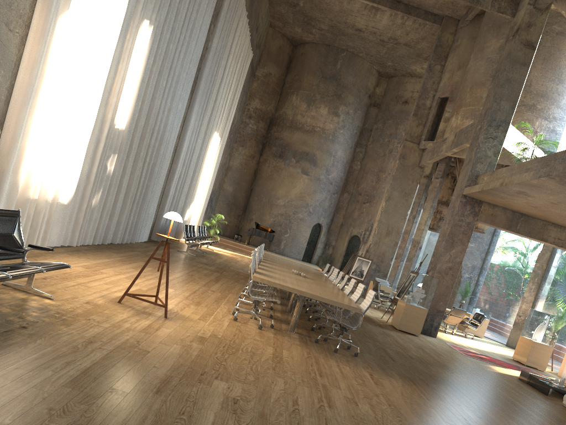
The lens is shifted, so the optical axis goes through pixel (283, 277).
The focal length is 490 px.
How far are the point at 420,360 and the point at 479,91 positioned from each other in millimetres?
11367

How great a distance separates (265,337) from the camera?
670 cm

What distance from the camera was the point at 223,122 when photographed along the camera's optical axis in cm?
1976

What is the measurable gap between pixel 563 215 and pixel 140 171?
32.8 ft

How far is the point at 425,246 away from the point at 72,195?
2297cm

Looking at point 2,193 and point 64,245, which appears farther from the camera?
point 64,245

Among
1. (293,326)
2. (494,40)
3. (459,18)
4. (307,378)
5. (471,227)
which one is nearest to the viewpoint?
(307,378)

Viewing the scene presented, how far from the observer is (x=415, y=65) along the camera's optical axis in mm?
24592

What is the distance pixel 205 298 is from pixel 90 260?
2107 millimetres

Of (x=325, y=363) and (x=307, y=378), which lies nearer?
(x=307, y=378)

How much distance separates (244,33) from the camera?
1836cm

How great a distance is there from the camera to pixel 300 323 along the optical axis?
8.75 metres

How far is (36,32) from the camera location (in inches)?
234

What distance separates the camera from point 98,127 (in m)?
8.33

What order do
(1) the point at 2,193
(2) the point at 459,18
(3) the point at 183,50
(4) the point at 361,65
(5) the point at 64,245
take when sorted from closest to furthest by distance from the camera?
(1) the point at 2,193, (5) the point at 64,245, (3) the point at 183,50, (2) the point at 459,18, (4) the point at 361,65

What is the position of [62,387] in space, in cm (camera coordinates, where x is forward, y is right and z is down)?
(328, -149, 74)

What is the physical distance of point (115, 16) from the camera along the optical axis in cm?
770

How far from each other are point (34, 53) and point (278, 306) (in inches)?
236

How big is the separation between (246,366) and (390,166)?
75.8 feet

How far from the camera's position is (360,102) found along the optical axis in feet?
86.5

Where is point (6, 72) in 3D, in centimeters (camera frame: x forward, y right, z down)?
(580, -330, -245)

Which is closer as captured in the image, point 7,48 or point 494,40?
point 7,48

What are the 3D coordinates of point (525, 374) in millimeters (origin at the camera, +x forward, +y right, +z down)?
(10188, 5095, 2025)
